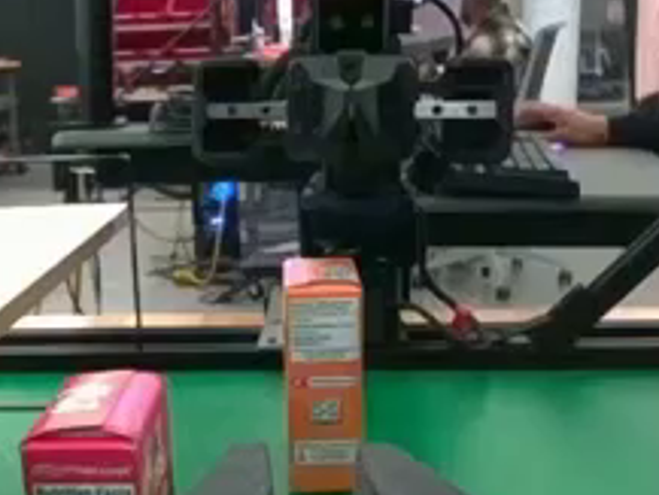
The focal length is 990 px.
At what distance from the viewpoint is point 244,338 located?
0.808 metres

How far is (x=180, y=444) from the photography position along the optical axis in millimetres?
618

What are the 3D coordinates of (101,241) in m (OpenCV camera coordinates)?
(-0.137, -0.003, 0.577)

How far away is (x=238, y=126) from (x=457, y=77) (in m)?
0.133

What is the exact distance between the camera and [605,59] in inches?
217.26

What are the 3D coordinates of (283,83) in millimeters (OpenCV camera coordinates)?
(-30, -100, 617)

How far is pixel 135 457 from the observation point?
32.8 cm

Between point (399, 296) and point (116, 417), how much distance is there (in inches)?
17.93

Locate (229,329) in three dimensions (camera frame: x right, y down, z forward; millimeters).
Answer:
(-86, 69, 819)

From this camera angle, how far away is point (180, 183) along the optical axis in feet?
3.969

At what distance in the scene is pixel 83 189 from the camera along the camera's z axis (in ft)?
4.092

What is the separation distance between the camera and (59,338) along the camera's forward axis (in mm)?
805

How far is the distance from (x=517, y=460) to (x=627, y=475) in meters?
0.062

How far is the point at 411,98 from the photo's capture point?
57.9 centimetres

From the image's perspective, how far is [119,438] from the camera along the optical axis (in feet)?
1.075
